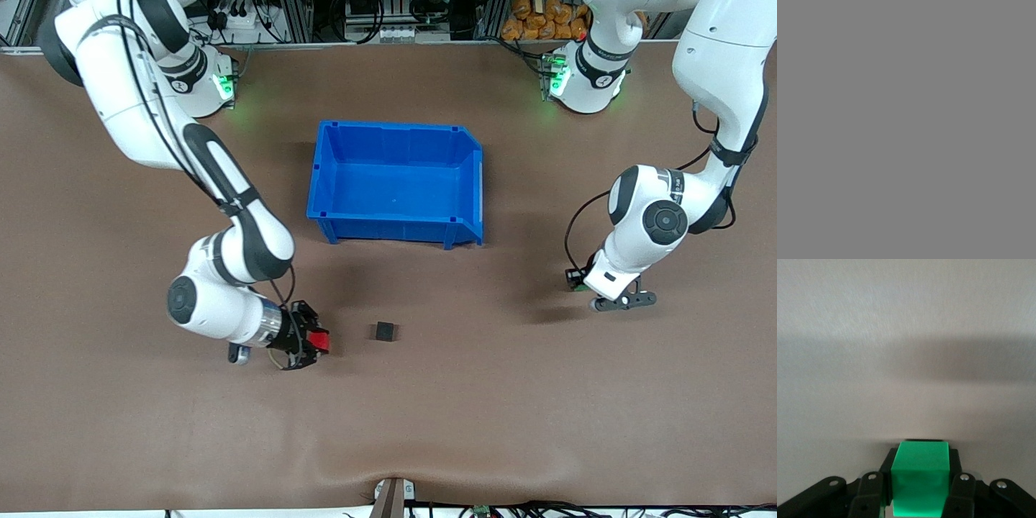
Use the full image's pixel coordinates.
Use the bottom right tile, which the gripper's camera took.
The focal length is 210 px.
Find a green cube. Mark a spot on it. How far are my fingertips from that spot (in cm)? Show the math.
Where the fingertips would meet: at (923, 469), depth ≈ 16.4 cm
Green cube: at (921, 478), depth ≈ 12.6 cm
Ahead = object depth - fingertip depth = 12.6 - 16.4 = -3.8 cm
Right of the fingertips ≈ 0.1 cm
Down from the fingertips ≈ -0.9 cm
Total distance = √(ahead² + right² + down²) = √((-3.8)² + 0.1² + (-0.9)²) = 3.9 cm
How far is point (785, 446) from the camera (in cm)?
15.4
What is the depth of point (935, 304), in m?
0.128
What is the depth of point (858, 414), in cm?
14.6
